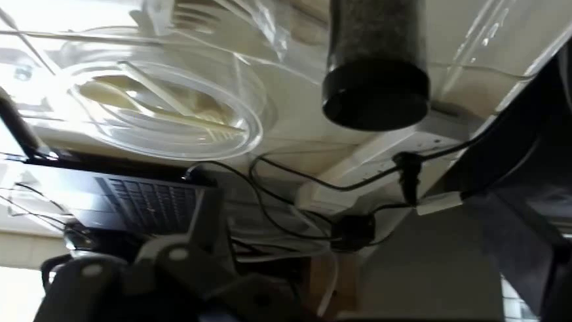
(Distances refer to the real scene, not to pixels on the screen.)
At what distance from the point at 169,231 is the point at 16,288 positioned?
704 mm

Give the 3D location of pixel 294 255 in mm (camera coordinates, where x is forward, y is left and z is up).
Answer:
(880, -14, -172)

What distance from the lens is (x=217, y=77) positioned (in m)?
0.344

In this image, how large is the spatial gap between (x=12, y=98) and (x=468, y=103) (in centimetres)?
40.1

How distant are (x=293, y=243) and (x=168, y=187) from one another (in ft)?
0.964

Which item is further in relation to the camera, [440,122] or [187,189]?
[187,189]

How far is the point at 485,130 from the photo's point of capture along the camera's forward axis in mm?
410

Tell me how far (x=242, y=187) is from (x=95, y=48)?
294 millimetres

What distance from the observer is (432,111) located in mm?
381

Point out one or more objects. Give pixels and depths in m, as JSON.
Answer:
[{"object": "spice bottle", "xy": [379, 14], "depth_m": 0.195}]

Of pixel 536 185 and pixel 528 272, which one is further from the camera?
pixel 536 185

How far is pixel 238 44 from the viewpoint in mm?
298

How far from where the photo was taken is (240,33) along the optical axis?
292 mm

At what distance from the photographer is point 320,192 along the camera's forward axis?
56.7 cm

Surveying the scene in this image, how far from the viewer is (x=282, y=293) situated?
0.310ft

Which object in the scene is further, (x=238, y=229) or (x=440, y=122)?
(x=238, y=229)

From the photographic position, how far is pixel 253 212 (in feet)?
2.257

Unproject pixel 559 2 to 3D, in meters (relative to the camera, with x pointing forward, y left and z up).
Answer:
(0.260, -0.144, 0.083)
